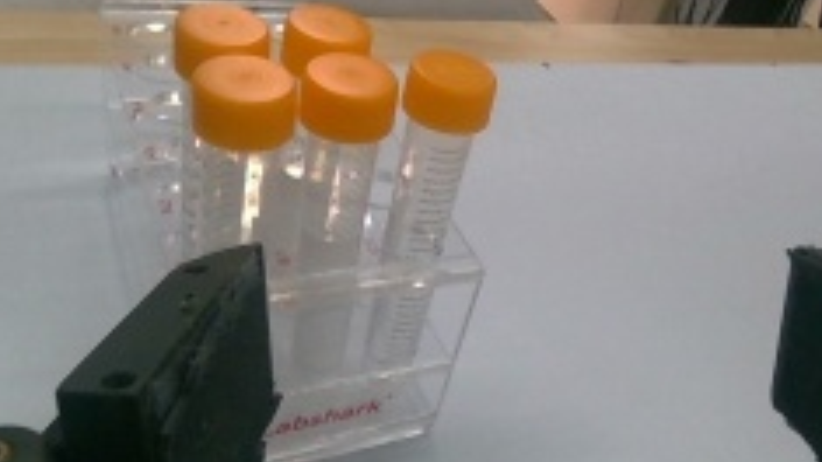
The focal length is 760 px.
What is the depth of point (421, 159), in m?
0.181
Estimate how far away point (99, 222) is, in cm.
28.8
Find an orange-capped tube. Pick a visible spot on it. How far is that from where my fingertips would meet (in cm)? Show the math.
Where the fingertips would meet: pixel (511, 334), depth ≈ 11.4 cm
Orange-capped tube: pixel (327, 29), depth ≈ 17.5 cm
Forward = object depth − fingertip depth = 17.5 − 11.4 = 6.1 cm
Right of the fingertips ≈ -3.7 cm
Down from the fingertips ≈ -6.6 cm
Straight-line distance = √(forward² + right² + down²) = √(6.1² + (-3.7)² + (-6.6)²) = 9.7 cm
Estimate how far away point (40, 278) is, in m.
0.262
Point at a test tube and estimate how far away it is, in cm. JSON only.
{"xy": [449, 82], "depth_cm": 17.0}
